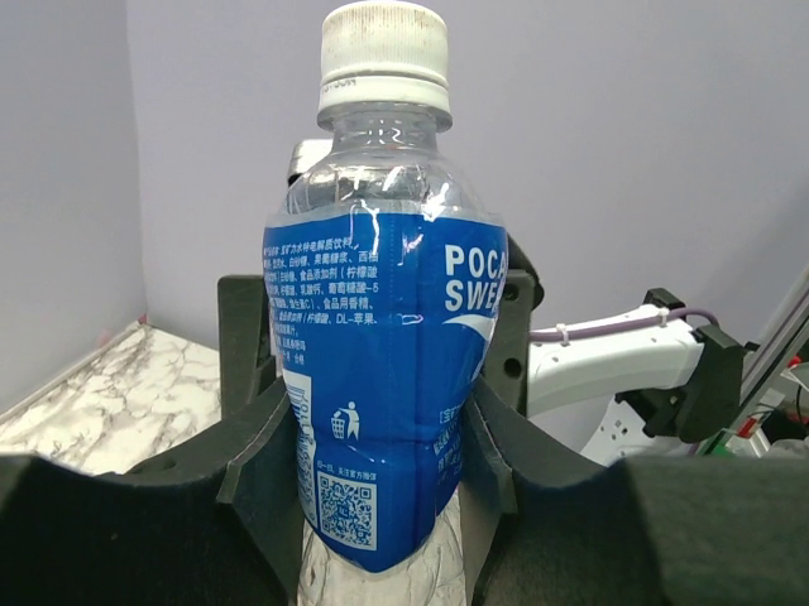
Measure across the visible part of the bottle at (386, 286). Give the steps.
Actual size ≈ 5.4 cm
Edges: (264, 258), (497, 312)
Size in the image = √((497 − 264)² + (312 − 258)²) = 239 px
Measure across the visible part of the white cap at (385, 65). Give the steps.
Actual size ≈ 2.9 cm
Edges: (321, 65), (446, 65)
Size in the image = 446 − 321 = 125 px
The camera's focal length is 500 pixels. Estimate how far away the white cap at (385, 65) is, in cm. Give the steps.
Depth = focal length × actual size / size in the image = 500 × 2.9 / 125 = 11.6 cm
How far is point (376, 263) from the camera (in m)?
0.10
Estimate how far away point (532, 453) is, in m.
0.08
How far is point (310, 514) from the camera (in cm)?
11.6
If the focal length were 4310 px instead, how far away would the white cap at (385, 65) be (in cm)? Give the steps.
Depth = focal length × actual size / size in the image = 4310 × 2.9 / 125 = 100.0 cm
